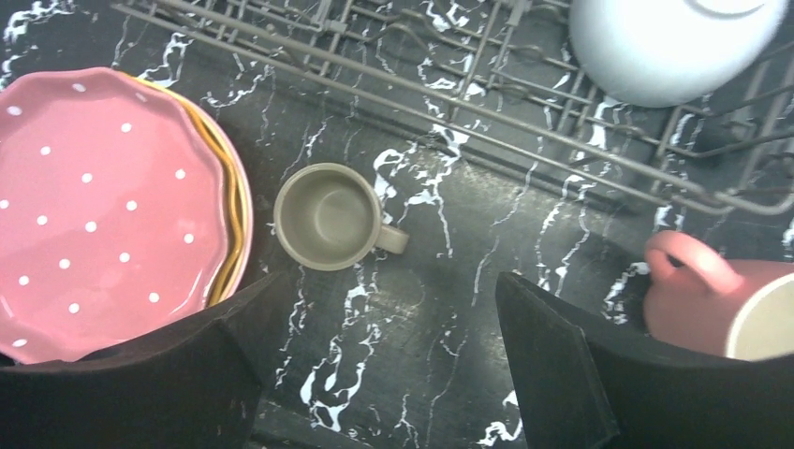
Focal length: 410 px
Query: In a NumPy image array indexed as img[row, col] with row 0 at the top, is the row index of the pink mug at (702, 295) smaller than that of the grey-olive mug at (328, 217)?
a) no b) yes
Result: a
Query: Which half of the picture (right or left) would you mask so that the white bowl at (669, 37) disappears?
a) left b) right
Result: b
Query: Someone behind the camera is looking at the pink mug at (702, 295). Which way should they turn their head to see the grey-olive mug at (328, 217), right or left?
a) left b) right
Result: a
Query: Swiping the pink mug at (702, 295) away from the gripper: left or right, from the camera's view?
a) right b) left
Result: a
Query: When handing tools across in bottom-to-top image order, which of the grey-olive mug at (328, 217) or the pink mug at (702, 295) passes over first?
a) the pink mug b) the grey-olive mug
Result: a
